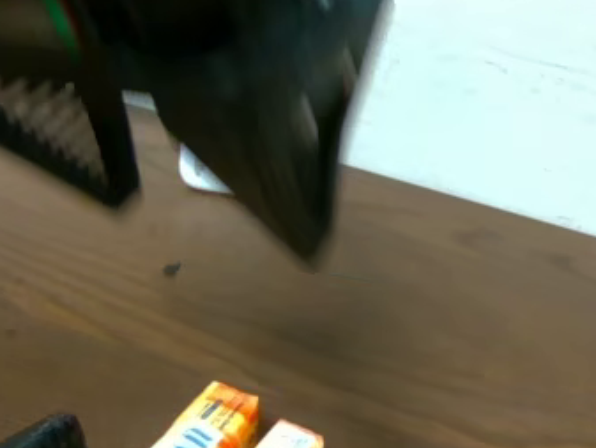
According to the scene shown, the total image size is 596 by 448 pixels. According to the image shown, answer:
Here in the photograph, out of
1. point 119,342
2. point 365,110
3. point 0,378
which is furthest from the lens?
point 365,110

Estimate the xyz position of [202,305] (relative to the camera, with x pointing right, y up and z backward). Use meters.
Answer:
(-0.061, -0.054, -0.387)

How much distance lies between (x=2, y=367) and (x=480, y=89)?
457mm

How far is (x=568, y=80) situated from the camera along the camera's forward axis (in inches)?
20.52

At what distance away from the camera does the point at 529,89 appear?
536 mm

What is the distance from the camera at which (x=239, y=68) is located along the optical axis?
10.1 cm

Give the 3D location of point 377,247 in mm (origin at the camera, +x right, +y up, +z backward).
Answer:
(69, -20, -485)

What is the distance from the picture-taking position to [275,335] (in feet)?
1.21

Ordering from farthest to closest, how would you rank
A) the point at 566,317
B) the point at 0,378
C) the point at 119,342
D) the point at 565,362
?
the point at 566,317, the point at 565,362, the point at 119,342, the point at 0,378

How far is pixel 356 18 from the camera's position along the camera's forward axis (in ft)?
0.44

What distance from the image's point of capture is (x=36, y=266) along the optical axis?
0.40 meters

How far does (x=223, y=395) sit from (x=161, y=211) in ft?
0.85

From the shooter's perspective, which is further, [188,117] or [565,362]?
[565,362]

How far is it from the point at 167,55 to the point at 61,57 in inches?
1.00

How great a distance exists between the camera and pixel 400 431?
313 mm

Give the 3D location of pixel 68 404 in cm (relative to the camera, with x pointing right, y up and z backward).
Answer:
(-11.6, -9.2, -30.3)

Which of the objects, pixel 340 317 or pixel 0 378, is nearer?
pixel 0 378

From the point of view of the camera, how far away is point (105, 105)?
0.20m

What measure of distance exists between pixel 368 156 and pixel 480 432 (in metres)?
0.36

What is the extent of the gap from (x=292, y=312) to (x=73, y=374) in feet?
0.46

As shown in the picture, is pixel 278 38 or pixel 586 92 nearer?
pixel 278 38

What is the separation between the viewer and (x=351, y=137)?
0.61 meters

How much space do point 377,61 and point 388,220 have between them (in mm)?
165
